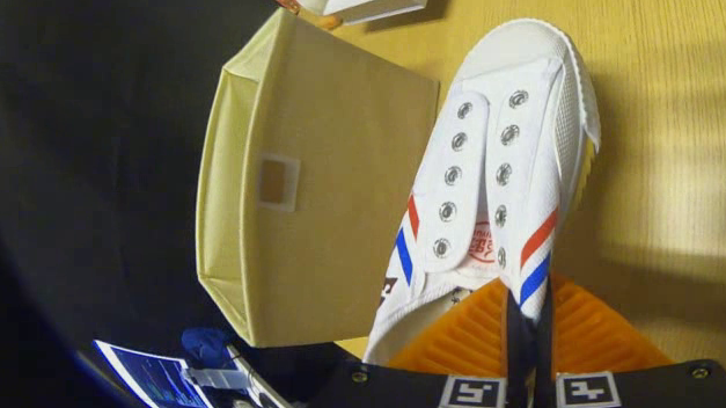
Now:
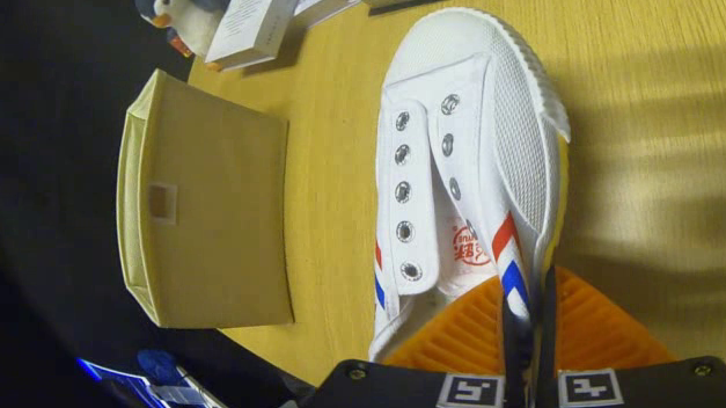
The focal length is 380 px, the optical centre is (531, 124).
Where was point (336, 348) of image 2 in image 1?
hidden
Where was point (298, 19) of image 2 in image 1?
out of view
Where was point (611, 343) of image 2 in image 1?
on the gripper
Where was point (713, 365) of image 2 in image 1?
on the gripper
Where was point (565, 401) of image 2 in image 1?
on the gripper
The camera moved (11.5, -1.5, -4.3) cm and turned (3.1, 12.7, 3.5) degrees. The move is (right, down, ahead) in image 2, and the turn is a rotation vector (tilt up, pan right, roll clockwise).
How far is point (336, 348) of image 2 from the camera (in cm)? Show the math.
Match in image 1: hidden, so can't triangulate
Depth ≈ 28.3 cm
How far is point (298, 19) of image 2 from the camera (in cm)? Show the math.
Match in image 1: out of view, so can't triangulate
Depth ≈ 40.7 cm
